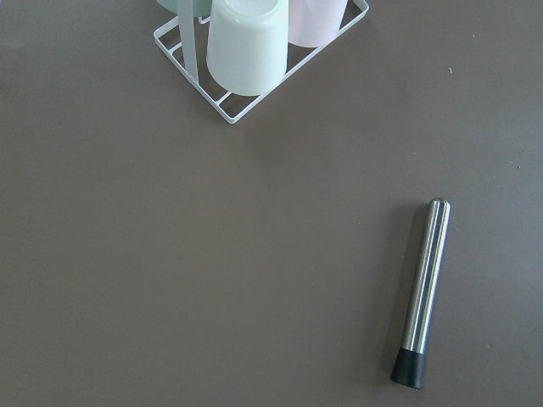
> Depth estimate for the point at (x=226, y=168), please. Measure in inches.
~17.3in
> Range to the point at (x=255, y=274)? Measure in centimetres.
~42.5cm
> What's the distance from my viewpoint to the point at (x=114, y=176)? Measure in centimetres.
~42.1cm
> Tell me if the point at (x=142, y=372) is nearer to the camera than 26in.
yep
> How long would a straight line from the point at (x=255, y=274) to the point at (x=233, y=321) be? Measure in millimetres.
~54mm
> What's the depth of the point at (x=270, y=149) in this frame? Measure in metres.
~0.450m
